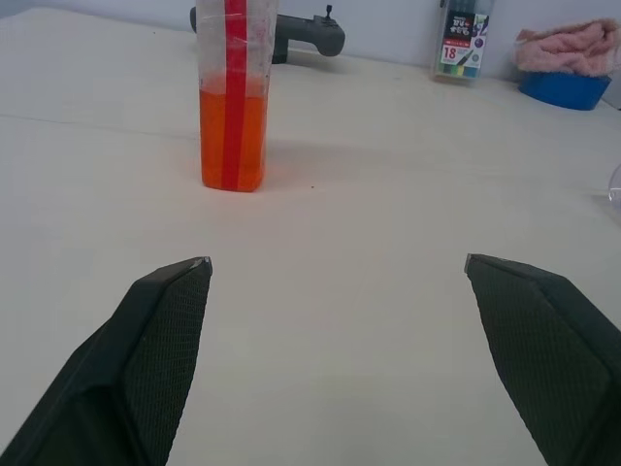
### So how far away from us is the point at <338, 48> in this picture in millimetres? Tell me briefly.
I'd estimate 531 mm.

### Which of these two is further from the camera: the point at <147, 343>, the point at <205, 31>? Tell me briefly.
The point at <205, 31> is the more distant one.

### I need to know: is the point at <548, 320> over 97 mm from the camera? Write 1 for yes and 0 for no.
0

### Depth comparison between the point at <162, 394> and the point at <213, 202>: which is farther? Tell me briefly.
My answer is the point at <213, 202>.

